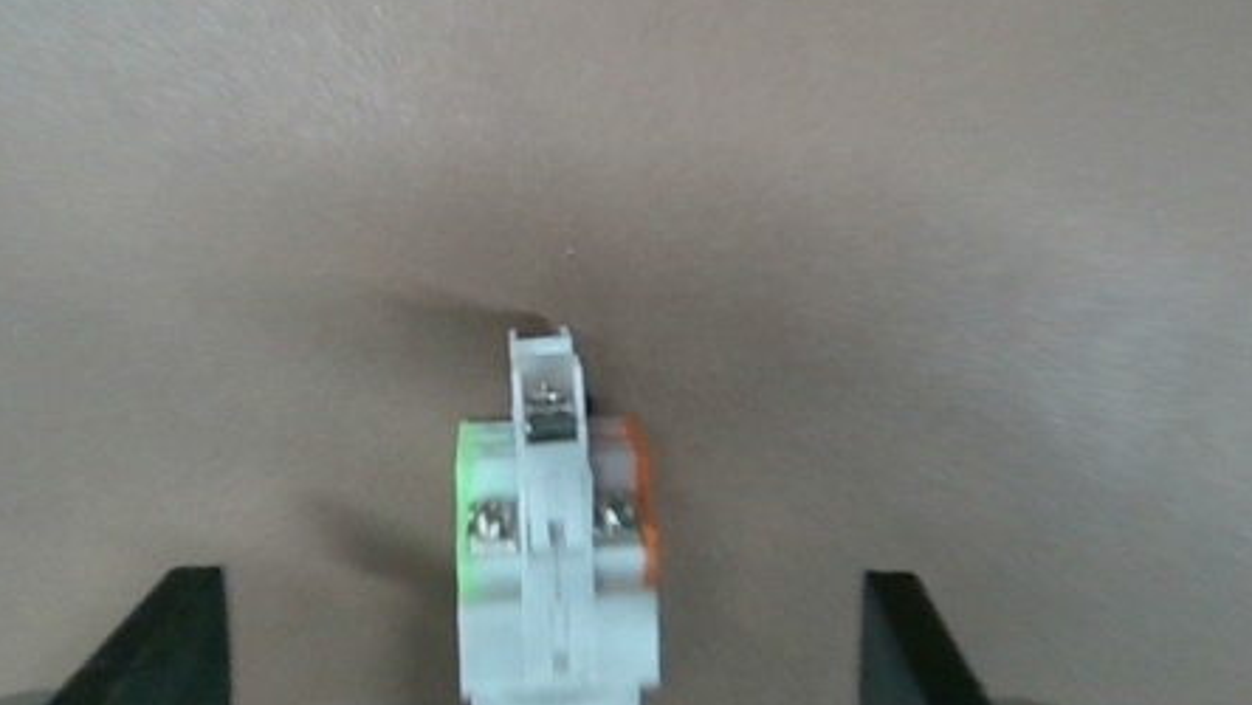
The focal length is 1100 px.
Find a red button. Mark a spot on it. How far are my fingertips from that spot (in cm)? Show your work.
Where the fingertips would meet: pixel (543, 634), depth ≈ 16.4 cm
Red button: pixel (551, 627), depth ≈ 16.0 cm
Ahead = object depth - fingertip depth = 16.0 - 16.4 = -0.4 cm
Right of the fingertips ≈ 0.1 cm
Down from the fingertips ≈ -0.3 cm
Distance = √(ahead² + right² + down²) = √((-0.4)² + 0.1² + (-0.3)²) = 0.5 cm
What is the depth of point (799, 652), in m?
0.201
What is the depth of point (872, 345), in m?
0.198
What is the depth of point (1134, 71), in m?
0.201
